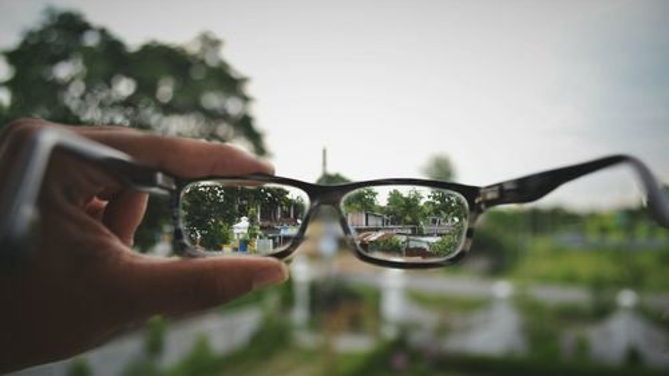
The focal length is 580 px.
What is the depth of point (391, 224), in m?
0.25
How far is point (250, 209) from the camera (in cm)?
24.1
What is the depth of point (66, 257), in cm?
17.1
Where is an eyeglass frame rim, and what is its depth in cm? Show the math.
Pixel: (333, 204)
Opposite edges: (170, 204), (475, 220)
Span in pixels = √((475 - 170)² + (220 - 204)²) = 305 px
True span ≈ 13.0 cm
Distance = focal length · true span / span in pixels = 580 · 13.0 / 305 = 24.7 cm
